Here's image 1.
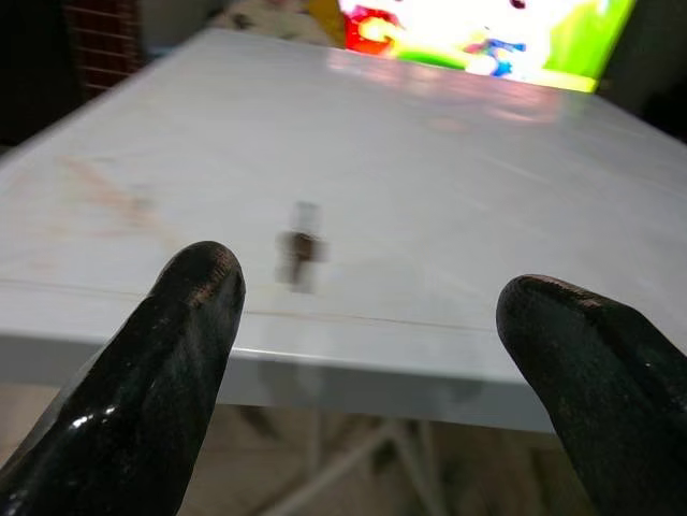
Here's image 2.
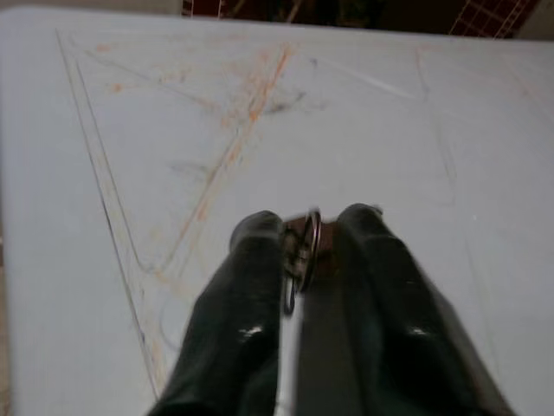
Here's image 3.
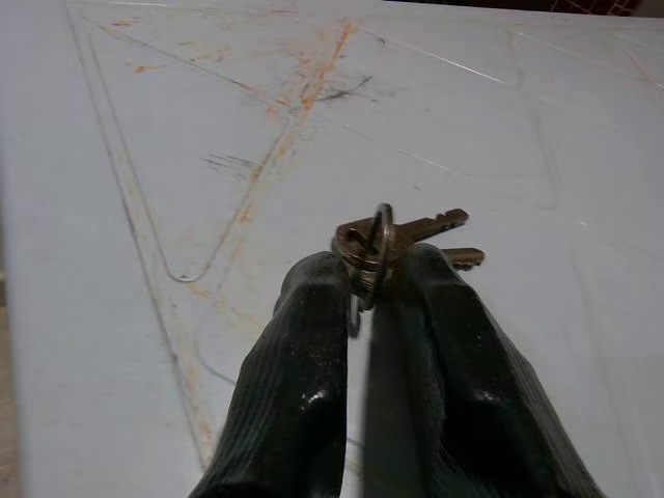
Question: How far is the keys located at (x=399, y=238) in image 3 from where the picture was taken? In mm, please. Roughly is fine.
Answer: 133

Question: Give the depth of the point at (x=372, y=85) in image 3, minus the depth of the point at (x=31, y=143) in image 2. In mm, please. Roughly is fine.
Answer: 69

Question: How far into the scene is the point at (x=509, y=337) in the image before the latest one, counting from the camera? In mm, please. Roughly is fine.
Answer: 121

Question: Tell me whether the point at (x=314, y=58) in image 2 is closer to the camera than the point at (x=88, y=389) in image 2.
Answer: no

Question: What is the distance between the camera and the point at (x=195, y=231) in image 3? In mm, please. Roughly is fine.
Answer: 115

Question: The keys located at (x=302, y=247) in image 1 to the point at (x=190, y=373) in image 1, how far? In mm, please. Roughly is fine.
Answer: 222

